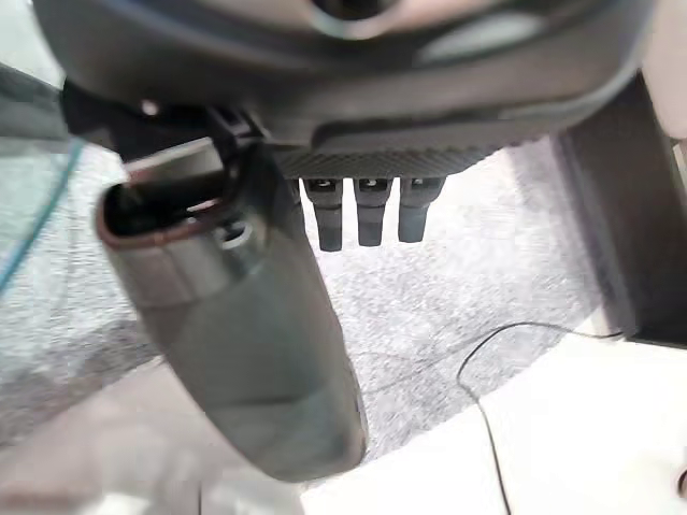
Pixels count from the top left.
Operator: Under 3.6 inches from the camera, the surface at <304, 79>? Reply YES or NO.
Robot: YES
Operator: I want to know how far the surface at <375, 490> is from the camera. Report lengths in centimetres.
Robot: approximately 57.4 centimetres
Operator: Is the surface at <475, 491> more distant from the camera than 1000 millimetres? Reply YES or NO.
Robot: NO
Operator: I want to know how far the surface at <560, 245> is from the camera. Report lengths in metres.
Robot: approximately 0.697 metres
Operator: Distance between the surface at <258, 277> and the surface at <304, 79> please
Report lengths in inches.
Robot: approximately 1.4 inches
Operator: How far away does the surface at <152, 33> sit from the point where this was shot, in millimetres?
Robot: approximately 43 millimetres
